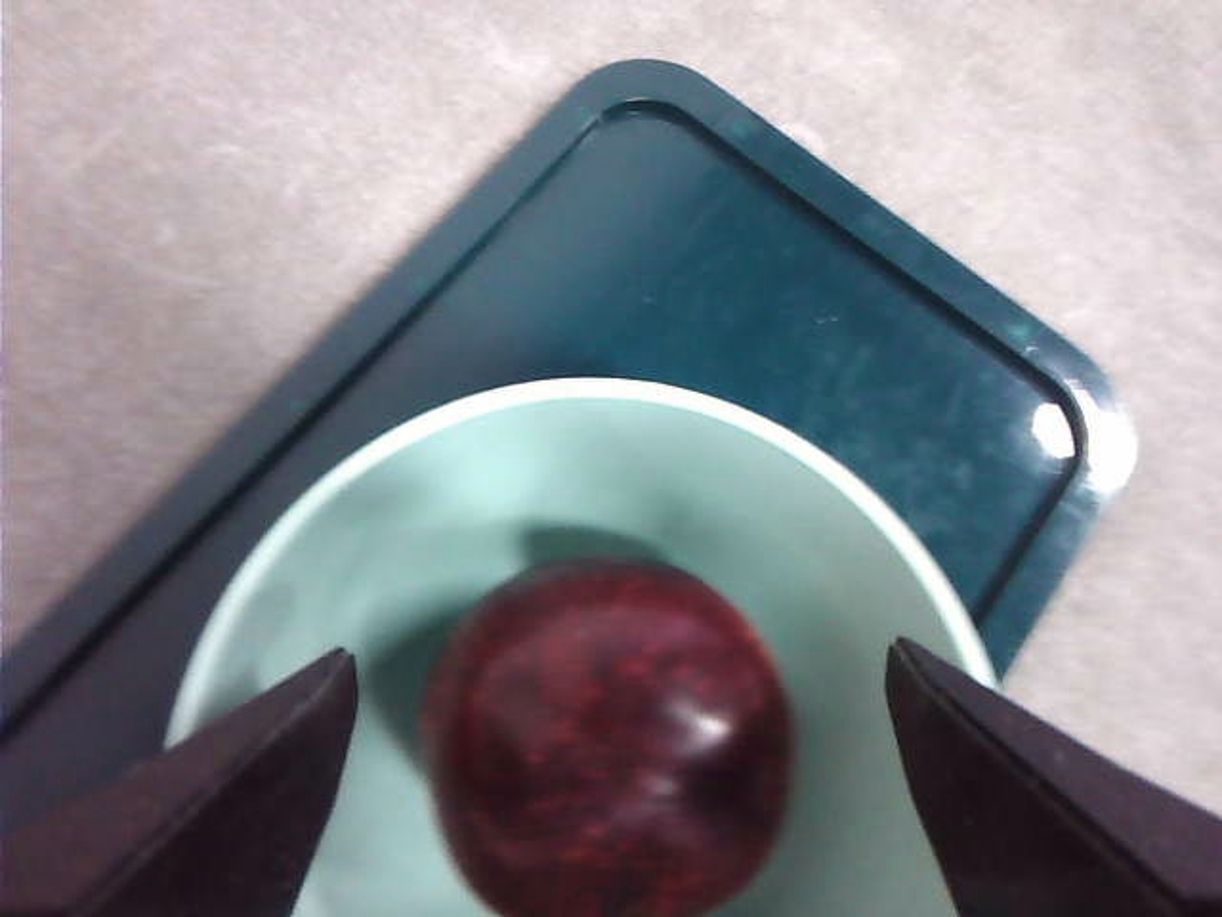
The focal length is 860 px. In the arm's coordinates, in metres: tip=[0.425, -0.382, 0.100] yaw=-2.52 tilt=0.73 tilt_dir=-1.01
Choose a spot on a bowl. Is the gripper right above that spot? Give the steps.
Bowl: at (510, 478)
Spot straight below the gripper: (627, 679)
Gap right in the picture ≈ -0.020 m
Gap up in the picture ≈ 0.037 m
Picture right, in the arm's axes = (cos(yaw), sin(yaw)) = (cos(-2.52), sin(-2.52)) = (-0.813, -0.582)
Picture up, in the arm's axes = (-sin(yaw), cos(yaw)) = (0.582, -0.813)
Move = gap right × picture right + gap up × picture up = -0.020 × (-0.813, -0.582) + 0.037 × (0.582, -0.813) = (0.038, -0.018) m
New position = tip + move = (0.425, -0.382) + (0.038, -0.018) = (0.463, -0.400) m
Distance to move = √(0.038² + (-0.018)²) = 0.042 m
Lined up (within 0.02 m)? 0.042 ≥ 0.02, so no
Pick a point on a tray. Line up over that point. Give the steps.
Tray: at (655, 237)
Spot straight below the gripper: (627, 679)
Gap right in the picture ≈ 0.010 m
Gap up in the picture ≈ 0.110 m
Picture right, in the arm's axes = (cos(yaw), sin(yaw)) = (cos(-2.52), sin(-2.52)) = (-0.813, -0.582)
Picture up, in the arm's axes = (-sin(yaw), cos(yaw)) = (0.582, -0.813)
Move = gap right × picture right + gap up × picture up = 0.010 × (-0.813, -0.582) + 0.110 × (0.582, -0.813) = (0.056, -0.095) m
New position = tip + move = (0.425, -0.382) + (0.056, -0.095) = (0.481, -0.477) m
Distance to move = √(0.056² + (-0.095)²) = 0.110 m
Lined up before the move (within 0.02 m)? 0.110 ≥ 0.02, so no
